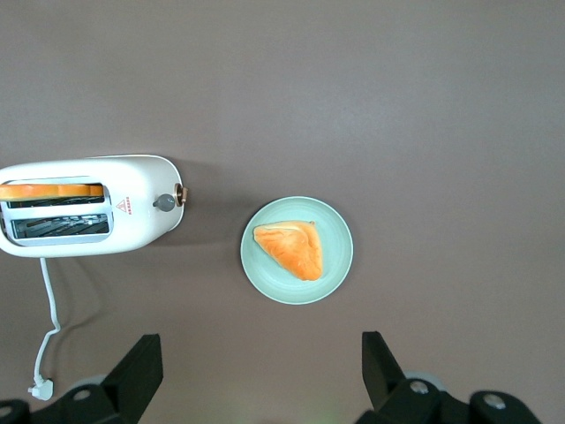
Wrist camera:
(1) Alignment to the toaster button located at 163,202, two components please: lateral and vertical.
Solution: Roughly 15.8 centimetres to the left and 2.7 centimetres up.
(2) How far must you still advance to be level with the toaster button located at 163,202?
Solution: 31.0 centimetres more.
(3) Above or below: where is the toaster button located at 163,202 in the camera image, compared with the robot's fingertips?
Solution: In the camera image, the toaster button located at 163,202 is above the robot's fingertips.
